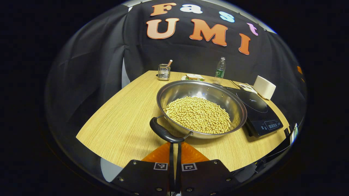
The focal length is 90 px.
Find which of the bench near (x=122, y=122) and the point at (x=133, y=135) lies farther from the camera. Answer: bench near (x=122, y=122)
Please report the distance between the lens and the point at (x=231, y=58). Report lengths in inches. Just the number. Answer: 24.2
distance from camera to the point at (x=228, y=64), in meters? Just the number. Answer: 0.652
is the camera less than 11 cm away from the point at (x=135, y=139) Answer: No
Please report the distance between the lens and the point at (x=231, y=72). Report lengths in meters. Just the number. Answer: 0.694
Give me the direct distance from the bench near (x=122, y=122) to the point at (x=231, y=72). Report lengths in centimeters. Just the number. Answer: 93.2
